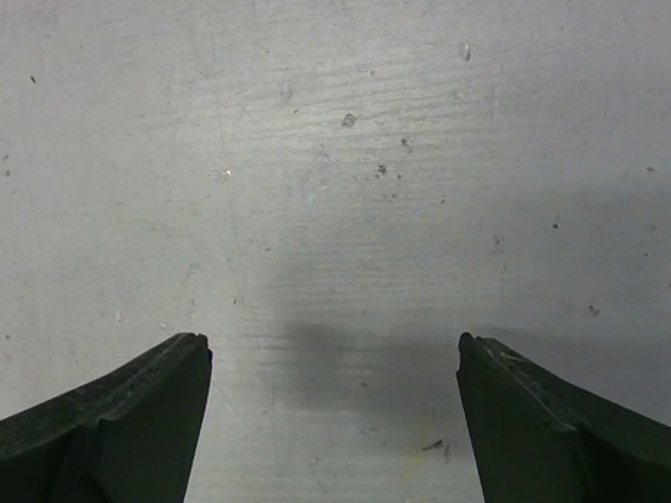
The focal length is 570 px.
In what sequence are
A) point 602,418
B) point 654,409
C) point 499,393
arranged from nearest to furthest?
point 602,418
point 499,393
point 654,409

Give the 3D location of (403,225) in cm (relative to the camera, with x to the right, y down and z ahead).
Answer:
(2.0, -0.8, 16.7)

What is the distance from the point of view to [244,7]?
172 millimetres

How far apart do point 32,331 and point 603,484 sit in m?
0.19

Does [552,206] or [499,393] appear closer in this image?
[499,393]

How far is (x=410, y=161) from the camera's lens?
16.5cm

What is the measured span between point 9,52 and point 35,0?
2.0cm

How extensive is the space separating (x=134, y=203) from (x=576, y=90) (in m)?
0.14

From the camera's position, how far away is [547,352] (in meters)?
0.16

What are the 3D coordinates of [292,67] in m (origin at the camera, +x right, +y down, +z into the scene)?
(-0.013, -0.055, 0.171)

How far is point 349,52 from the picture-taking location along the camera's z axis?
0.17 metres

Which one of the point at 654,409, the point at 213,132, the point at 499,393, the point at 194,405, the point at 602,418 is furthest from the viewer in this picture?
the point at 213,132

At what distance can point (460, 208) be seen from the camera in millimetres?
163

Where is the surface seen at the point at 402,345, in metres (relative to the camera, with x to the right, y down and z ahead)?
(0.020, 0.028, 0.171)

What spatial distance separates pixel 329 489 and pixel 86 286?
0.11 metres

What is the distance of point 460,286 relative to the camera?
0.17 m

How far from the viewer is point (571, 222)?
156mm

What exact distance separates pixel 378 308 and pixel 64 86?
0.419 feet

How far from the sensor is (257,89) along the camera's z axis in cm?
17.4

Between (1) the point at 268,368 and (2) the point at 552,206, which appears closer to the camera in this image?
(2) the point at 552,206

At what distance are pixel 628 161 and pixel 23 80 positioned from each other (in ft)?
0.63

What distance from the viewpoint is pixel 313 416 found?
180 millimetres

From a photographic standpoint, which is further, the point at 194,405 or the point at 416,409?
the point at 416,409
